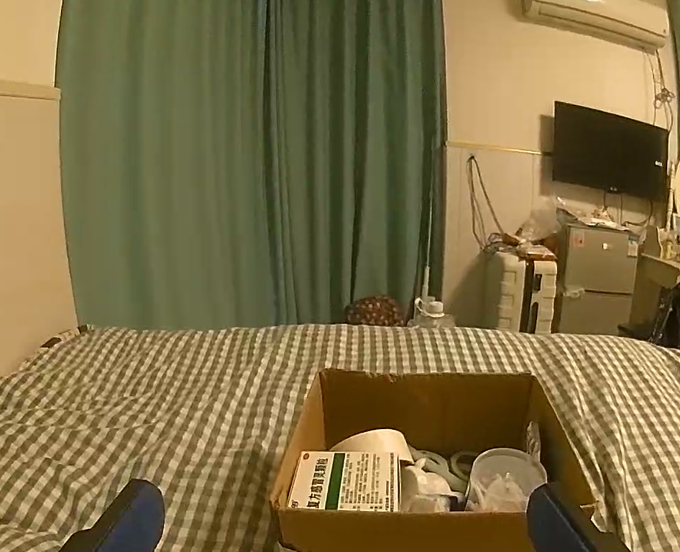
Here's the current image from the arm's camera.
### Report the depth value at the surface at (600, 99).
206.4 cm.

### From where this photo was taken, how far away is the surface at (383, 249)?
251.5 cm.

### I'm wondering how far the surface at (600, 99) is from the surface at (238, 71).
192.3 cm.

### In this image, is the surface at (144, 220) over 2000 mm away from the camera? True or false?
False.

